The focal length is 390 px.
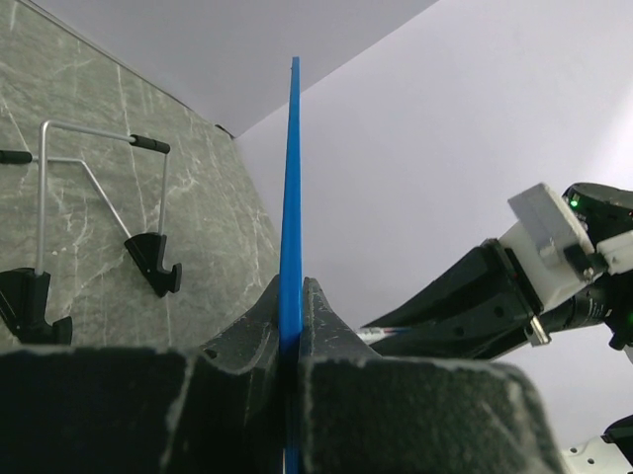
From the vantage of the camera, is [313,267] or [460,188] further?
[313,267]

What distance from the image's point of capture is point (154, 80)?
69.9cm

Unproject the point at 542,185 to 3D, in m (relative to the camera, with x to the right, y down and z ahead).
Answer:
(0.136, -0.032, 0.229)

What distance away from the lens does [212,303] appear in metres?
0.494

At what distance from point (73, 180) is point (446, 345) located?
15.09 inches

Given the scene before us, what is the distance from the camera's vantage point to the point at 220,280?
21.23 inches

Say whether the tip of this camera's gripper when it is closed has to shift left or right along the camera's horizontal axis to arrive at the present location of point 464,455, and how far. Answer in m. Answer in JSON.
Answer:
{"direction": "right", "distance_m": 0.017}

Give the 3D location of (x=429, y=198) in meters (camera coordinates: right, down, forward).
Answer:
(0.233, -0.083, 0.787)

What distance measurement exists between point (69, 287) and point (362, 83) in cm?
72.8

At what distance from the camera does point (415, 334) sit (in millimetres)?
288

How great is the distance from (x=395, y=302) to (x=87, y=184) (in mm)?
588

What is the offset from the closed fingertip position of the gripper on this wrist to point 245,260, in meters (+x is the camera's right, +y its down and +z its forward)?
(-0.109, 0.017, 0.493)

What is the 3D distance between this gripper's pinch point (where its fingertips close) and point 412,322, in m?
0.181

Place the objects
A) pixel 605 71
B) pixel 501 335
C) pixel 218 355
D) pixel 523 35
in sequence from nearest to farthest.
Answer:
1. pixel 218 355
2. pixel 501 335
3. pixel 605 71
4. pixel 523 35

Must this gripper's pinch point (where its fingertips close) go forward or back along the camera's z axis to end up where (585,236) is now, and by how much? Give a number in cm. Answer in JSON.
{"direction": "forward", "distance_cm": 6.6}

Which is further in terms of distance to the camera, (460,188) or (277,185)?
(277,185)

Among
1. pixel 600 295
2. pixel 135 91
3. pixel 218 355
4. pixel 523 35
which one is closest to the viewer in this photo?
pixel 218 355

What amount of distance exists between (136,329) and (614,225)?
0.404 meters

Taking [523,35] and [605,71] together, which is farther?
[523,35]

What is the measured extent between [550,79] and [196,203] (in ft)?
2.292

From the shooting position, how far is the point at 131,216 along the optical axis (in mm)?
439

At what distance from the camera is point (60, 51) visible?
0.480 meters

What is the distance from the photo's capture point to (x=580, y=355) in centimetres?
68.1

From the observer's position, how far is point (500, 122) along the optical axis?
2.485 ft

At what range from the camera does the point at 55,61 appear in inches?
18.23

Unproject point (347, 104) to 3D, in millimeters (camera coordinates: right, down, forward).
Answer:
(72, -302, 861)
